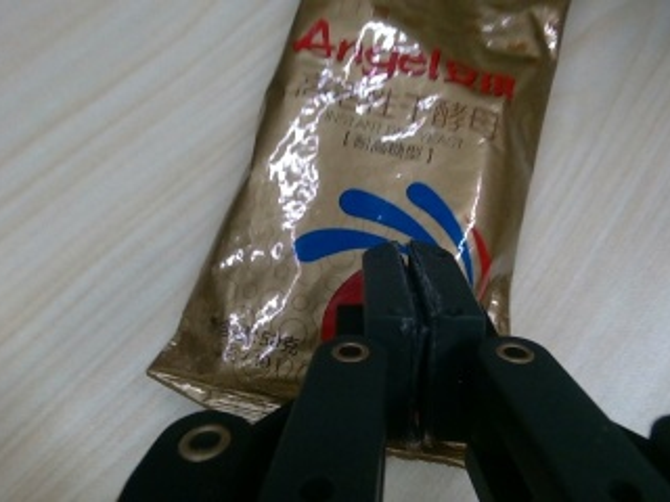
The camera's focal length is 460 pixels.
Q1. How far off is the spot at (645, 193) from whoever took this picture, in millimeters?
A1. 143

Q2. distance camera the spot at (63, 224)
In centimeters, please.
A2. 15.5

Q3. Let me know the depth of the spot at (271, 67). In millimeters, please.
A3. 170

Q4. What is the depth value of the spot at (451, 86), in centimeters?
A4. 12.8

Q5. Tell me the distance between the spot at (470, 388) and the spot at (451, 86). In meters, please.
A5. 0.089

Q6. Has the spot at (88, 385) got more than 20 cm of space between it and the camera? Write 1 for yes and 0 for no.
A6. 0

